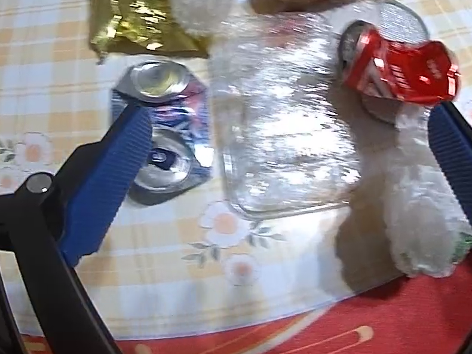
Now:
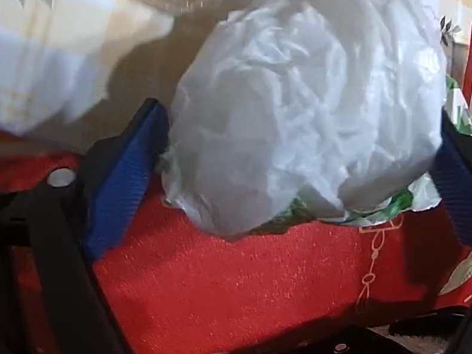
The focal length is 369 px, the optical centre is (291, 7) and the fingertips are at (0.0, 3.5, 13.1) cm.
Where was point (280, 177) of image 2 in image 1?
[450, 222]
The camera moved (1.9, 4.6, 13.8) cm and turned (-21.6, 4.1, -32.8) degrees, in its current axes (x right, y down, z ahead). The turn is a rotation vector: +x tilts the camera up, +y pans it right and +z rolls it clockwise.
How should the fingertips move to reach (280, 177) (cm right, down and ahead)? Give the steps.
Same point in image 1: (450, 222)
Lens distortion: too large to triangulate
Depth by eye: about 8.1 cm
Right of the camera: about -0.3 cm
Down from the camera: about 4.0 cm
Offset = (right, down, depth) - fingertips = (-0.3, 4.0, 8.1) - (0.0, 3.5, 13.1) = (-0.3, 0.5, -5.0) cm
Would the fingertips close on that exact spot? maybe
